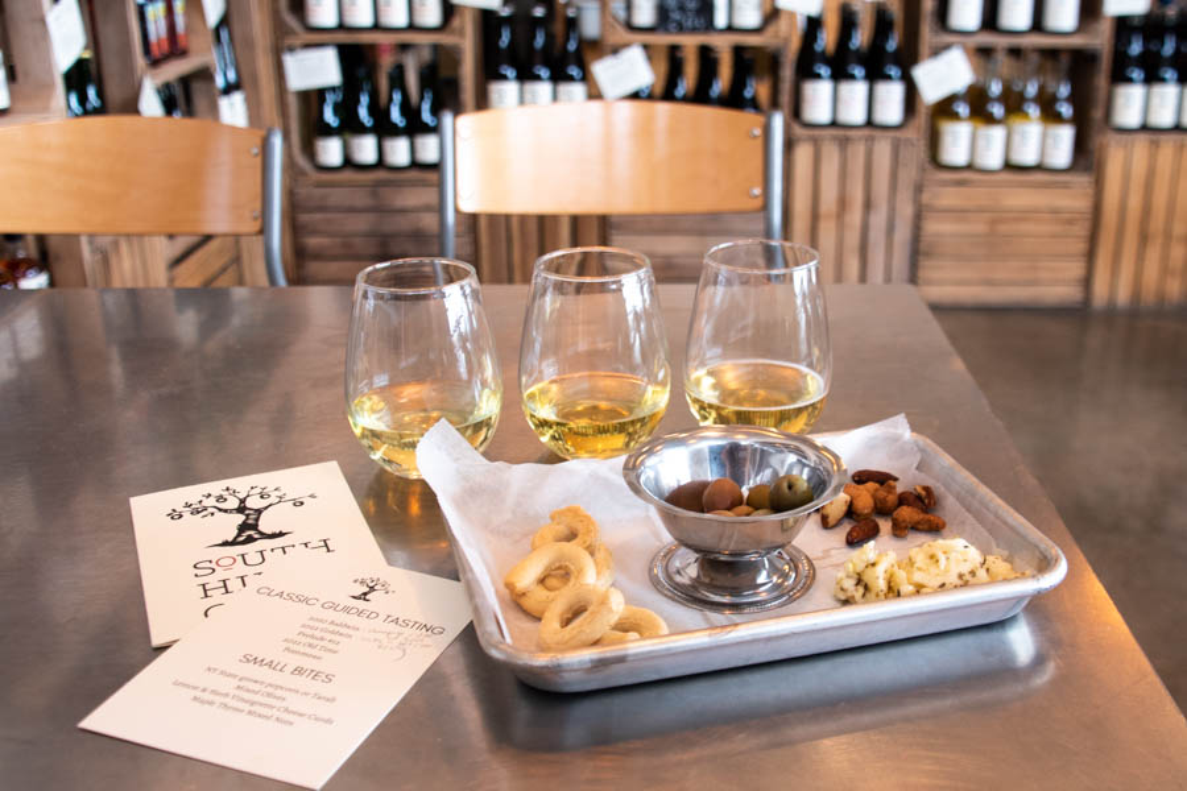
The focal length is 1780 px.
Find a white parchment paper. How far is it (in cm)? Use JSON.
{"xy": [631, 522], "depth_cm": 82.2}
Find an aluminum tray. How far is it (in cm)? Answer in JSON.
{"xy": [798, 624], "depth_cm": 71.4}
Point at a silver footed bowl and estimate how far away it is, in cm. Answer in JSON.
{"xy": [744, 471], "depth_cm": 80.8}
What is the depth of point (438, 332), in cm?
87.1
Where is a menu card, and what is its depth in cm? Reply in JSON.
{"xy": [242, 538], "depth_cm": 84.6}
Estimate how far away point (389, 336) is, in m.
0.88
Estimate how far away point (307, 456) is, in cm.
93.7
